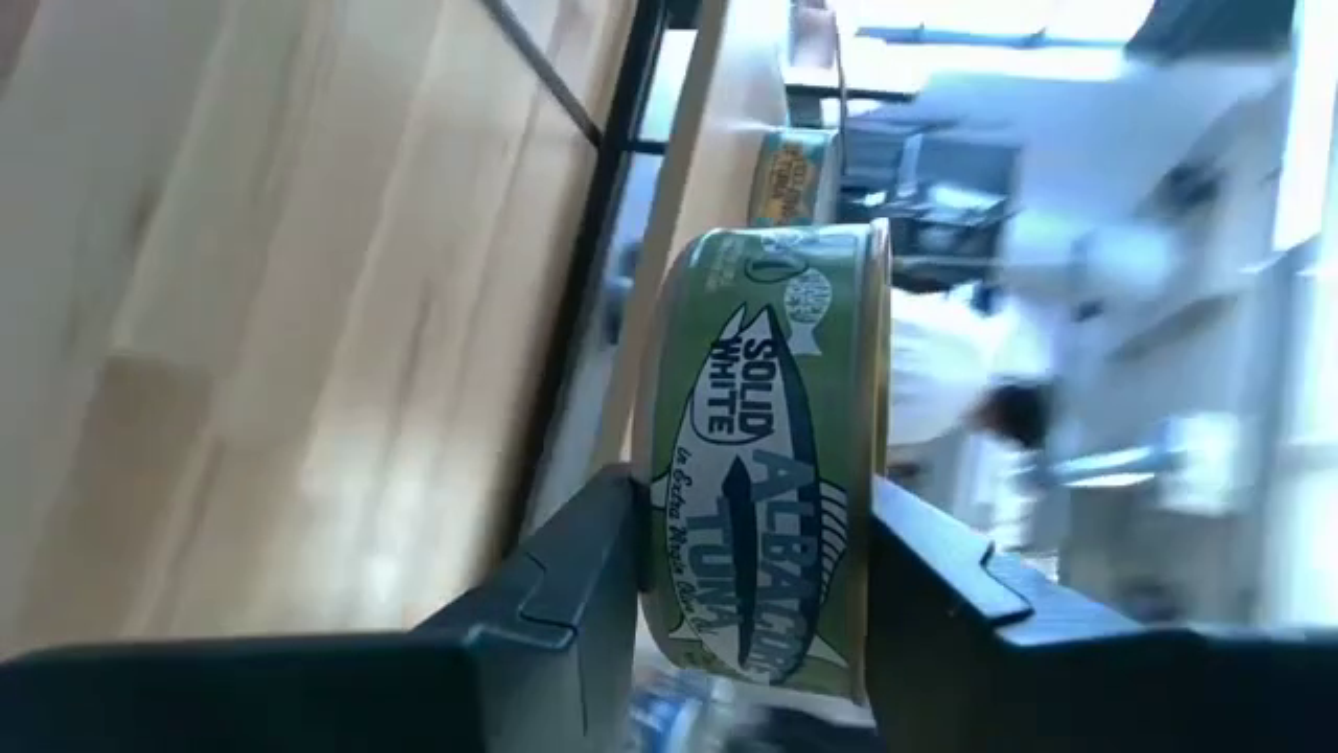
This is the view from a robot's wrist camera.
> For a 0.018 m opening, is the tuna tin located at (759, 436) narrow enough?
No
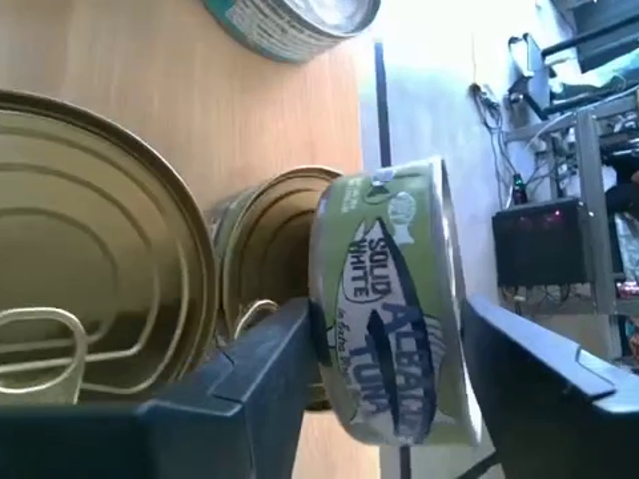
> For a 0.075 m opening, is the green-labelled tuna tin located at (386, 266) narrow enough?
Yes
